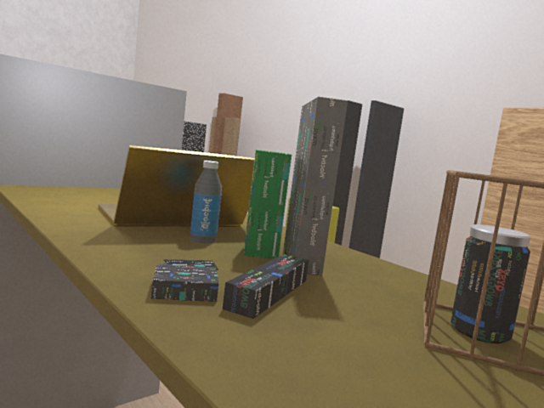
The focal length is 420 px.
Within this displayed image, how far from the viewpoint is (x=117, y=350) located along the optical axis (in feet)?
5.321

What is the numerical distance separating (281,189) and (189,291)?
1.018 feet

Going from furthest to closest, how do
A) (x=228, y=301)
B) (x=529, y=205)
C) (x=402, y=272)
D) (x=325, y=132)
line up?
(x=529, y=205) → (x=402, y=272) → (x=325, y=132) → (x=228, y=301)

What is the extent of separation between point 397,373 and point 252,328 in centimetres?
16.9

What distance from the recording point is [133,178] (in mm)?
870

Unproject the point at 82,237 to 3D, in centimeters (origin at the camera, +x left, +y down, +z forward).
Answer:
(36.3, 6.4, 80.4)

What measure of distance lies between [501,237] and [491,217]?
1360 millimetres

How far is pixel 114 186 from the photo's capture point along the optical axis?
1497 millimetres

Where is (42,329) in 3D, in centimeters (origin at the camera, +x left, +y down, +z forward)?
(77.8, 42.6, 142.9)

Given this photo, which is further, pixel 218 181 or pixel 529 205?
pixel 529 205

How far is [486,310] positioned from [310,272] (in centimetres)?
29.4

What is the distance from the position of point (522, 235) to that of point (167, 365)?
0.456m

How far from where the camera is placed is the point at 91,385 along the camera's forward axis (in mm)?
1579

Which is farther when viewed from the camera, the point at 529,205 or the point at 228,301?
the point at 529,205

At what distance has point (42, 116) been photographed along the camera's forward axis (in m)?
1.312

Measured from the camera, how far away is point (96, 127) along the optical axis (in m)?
1.421

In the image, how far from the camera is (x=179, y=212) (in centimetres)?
97.9

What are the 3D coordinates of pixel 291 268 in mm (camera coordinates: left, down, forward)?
(-30, 98, 640)

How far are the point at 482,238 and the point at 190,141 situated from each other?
6.959 ft

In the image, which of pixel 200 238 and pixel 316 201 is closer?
pixel 316 201

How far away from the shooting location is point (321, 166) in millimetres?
720

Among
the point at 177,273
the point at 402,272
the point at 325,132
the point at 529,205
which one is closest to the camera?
the point at 177,273

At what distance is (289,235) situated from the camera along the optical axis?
2.824 ft
